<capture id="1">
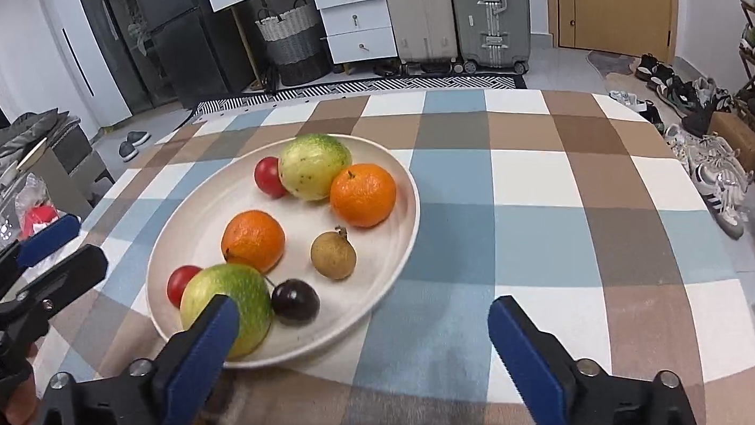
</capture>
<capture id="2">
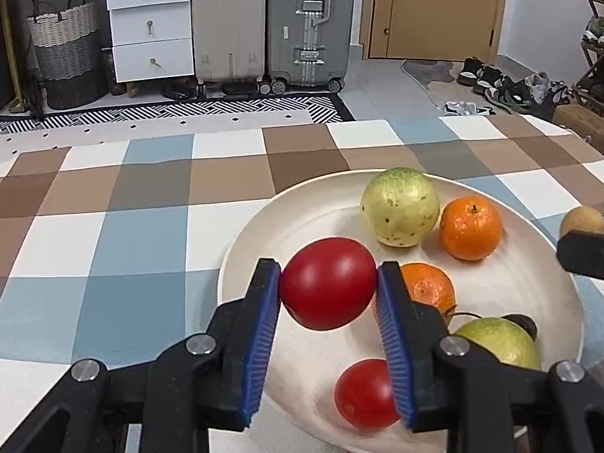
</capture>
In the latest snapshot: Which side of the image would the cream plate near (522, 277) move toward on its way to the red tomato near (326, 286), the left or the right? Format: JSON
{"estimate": "left"}
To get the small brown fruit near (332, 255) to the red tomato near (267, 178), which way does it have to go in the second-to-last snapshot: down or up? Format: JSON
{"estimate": "up"}
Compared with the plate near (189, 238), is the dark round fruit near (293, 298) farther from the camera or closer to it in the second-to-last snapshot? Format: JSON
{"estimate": "closer"}
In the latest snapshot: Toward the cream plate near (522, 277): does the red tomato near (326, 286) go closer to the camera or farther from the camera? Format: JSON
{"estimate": "farther"}
